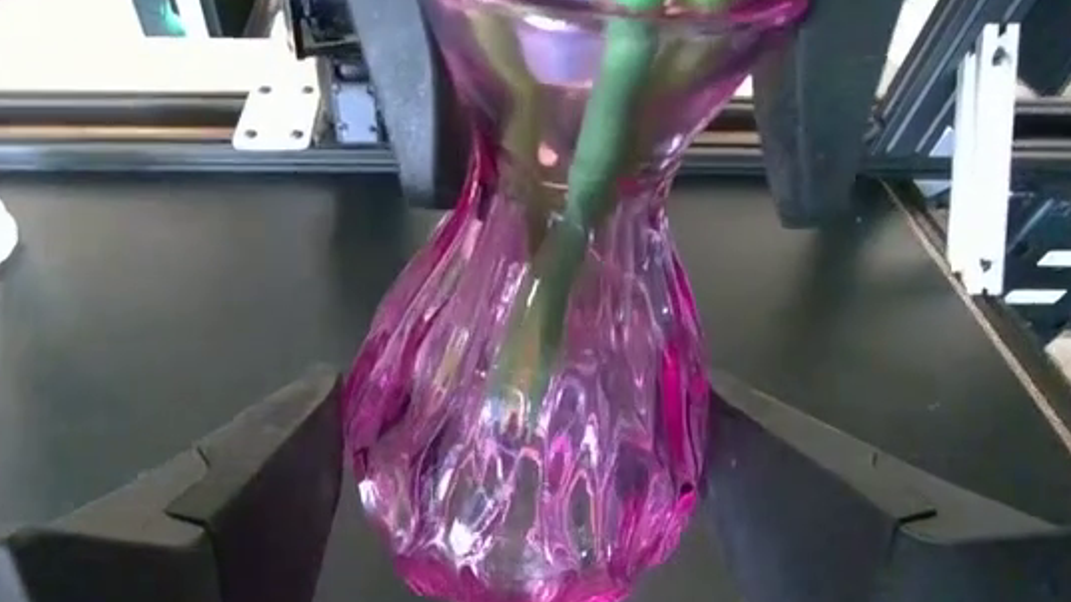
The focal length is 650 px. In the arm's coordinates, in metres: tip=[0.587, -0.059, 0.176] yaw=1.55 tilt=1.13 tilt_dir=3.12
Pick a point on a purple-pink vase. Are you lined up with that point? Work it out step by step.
Purple-pink vase: at (529, 481)
Going straight down, the gripper lands at: (520, 403)
Offset right in the picture ≈ -0.001 m
Offset up in the picture ≈ -0.021 m
Picture right, in the arm's axes = (cos(yaw), sin(yaw)) = (cos(1.55), sin(1.55)) = (0.021, 1.000)
Picture up, in the arm's axes = (-sin(yaw), cos(yaw)) = (-1.000, 0.021)
Move = offset right × picture right + offset up × picture up = -0.001 × (0.021, 1.000) + (-0.021) × (-1.000, 0.021) = (0.021, -0.001) m
Goal = tip + move = (0.587, -0.059) + (0.021, -0.001) = (0.608, -0.060) m
Length of the move = √(0.021² + (-0.001)²) = 0.021 m
Lined up (within 0.02 m)? 0.021 ≥ 0.02, so no
